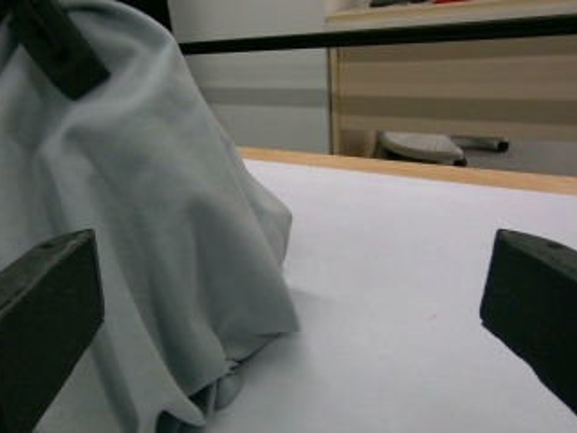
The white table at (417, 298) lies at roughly 28.7 centimeters from the camera.
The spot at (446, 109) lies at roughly 139.1 centimeters from the camera.
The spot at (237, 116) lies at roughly 175.4 centimeters from the camera.
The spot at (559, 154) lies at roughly 187.0 centimeters from the camera.
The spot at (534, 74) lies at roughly 123.3 centimeters from the camera.
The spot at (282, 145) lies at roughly 173.1 centimeters from the camera.
